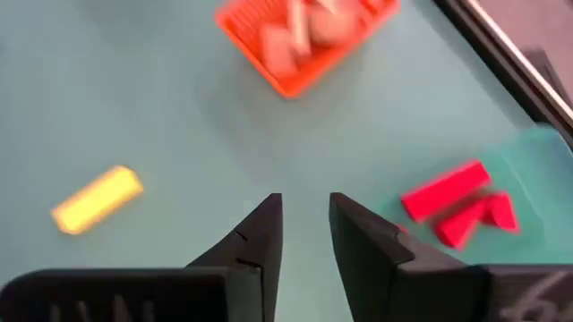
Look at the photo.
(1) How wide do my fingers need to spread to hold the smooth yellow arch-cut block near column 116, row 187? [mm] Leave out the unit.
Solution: 39
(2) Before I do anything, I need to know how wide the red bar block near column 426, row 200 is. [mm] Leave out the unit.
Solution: 29
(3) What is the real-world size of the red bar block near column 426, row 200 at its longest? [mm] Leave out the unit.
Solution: 88
